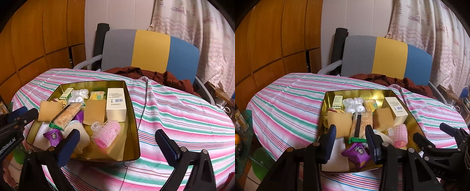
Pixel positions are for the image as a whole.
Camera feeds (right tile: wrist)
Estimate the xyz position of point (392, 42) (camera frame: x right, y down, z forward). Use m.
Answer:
(0.477, -0.679, 0.775)

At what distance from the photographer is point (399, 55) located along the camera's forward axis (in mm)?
799

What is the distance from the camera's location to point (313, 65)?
3.926 ft

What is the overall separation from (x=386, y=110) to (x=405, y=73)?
2.820ft

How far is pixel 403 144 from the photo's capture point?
0.185m

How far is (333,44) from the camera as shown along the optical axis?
119.7 centimetres

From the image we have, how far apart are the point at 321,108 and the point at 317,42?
137.9 cm

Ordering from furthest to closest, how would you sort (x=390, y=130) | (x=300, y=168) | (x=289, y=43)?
(x=289, y=43) > (x=390, y=130) > (x=300, y=168)

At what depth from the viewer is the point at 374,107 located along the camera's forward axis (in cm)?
31.2

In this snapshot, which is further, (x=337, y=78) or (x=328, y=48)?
(x=328, y=48)

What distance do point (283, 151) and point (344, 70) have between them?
105.5 centimetres

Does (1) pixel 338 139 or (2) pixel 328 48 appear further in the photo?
(2) pixel 328 48

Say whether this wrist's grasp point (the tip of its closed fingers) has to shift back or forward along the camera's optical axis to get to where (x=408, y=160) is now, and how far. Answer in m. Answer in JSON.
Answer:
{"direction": "back", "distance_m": 0.077}

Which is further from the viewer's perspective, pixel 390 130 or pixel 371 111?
pixel 371 111

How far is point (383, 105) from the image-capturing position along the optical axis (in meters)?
0.316

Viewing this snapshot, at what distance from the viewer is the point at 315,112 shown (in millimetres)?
315

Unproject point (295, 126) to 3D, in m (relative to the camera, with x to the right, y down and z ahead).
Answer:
(-0.185, 0.081, 0.252)

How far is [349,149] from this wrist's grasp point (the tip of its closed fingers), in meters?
0.074

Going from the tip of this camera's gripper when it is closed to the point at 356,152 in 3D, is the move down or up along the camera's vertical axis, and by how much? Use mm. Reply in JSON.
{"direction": "down", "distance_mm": 67}

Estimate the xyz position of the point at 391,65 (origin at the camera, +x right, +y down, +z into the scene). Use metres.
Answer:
(0.453, -0.411, 0.871)

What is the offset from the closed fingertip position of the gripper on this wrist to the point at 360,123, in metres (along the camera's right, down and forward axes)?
(0.024, 0.014, 0.081)

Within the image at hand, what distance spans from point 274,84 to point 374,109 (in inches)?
28.11

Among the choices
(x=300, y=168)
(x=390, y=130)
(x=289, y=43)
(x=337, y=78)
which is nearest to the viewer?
(x=300, y=168)

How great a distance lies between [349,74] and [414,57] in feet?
2.752

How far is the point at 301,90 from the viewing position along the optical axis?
433 mm

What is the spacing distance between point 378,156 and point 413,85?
856mm

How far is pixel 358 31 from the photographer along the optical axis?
3.198 ft
